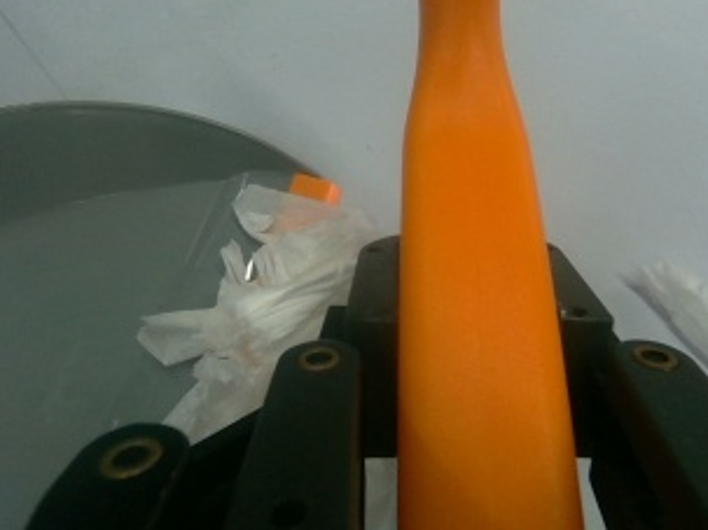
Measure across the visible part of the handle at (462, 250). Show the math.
True size ~ 2.3 cm
Edge pixels: (401, 253), (545, 248)
Apparent size = sqrt((545 - 401)**2 + (253 - 248)**2) = 144 px
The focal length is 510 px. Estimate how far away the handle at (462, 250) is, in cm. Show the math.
Depth = focal length * true size / apparent size = 510 * 2.3 / 144 = 8.1 cm
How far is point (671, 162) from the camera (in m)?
0.189
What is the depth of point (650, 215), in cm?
17.6
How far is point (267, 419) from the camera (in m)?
0.060
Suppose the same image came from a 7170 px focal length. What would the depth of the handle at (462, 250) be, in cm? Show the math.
Depth = focal length * true size / apparent size = 7170 * 2.3 / 144 = 114.5 cm
